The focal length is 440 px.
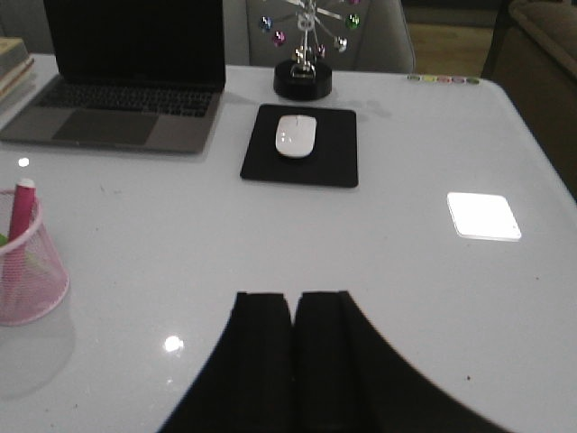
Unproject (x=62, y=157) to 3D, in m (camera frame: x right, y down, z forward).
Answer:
(-0.319, -0.070, 0.640)

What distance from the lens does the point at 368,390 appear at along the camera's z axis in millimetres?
75

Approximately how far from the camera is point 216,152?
66.3cm

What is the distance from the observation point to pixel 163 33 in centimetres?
75.9

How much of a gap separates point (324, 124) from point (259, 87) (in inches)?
6.52

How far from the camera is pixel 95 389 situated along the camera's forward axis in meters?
0.387

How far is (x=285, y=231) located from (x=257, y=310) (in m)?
0.435

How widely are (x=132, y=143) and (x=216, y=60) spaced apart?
0.230m

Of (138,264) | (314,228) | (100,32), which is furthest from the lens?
(100,32)

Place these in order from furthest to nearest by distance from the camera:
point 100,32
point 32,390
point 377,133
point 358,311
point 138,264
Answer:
point 100,32 > point 377,133 > point 138,264 > point 32,390 > point 358,311

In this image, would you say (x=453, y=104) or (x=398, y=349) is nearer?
(x=398, y=349)

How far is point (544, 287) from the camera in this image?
48.6 centimetres

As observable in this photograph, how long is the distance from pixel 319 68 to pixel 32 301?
1.953 ft

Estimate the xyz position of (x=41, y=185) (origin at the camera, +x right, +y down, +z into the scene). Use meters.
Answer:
(-0.324, -0.027, 0.593)

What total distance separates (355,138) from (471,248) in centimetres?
25.5

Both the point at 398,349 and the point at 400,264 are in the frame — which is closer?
the point at 398,349

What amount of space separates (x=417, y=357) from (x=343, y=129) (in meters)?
0.400

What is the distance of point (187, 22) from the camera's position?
2.449 feet

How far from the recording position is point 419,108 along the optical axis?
776 mm

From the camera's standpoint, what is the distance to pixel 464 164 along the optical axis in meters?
0.657

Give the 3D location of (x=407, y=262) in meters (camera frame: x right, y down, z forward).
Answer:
(0.138, 0.065, 0.508)

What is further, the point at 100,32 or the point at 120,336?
the point at 100,32

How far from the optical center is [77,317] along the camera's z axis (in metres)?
0.442
